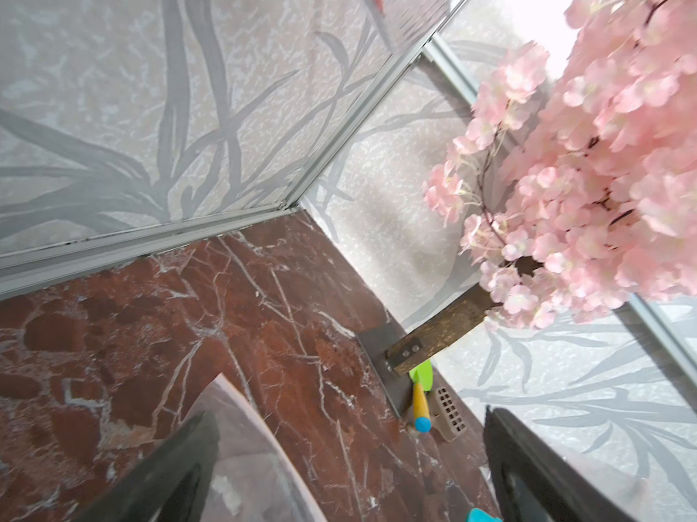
What's the camera's distance to point (159, 58)? 24.5 centimeters.
What's the camera's distance to point (461, 479)? 49.9 centimeters.
What's the camera's distance to point (524, 400)? 66.2 centimeters.
What's the camera's distance to point (255, 224)? 50.4 centimeters.
What's the camera's distance to point (104, 473)? 20.5 centimeters.
What's the camera's distance to point (589, 399)? 61.9 centimeters.
Estimate how far from the lens point (100, 216) is. 33.2 centimeters.
